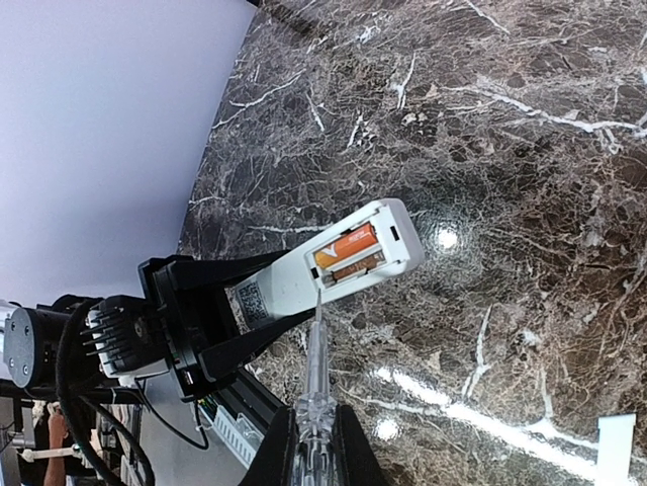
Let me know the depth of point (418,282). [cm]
28.0 centimeters
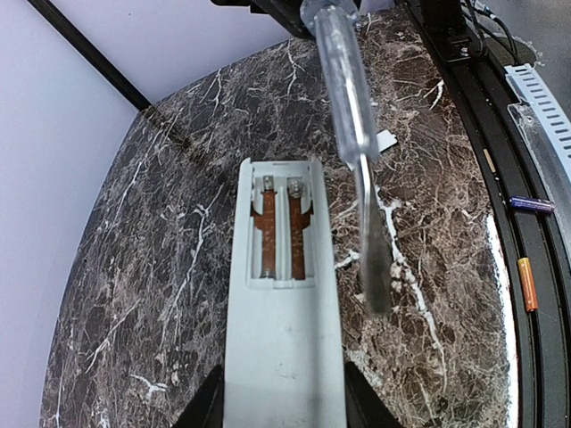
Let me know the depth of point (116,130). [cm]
72.8 centimeters
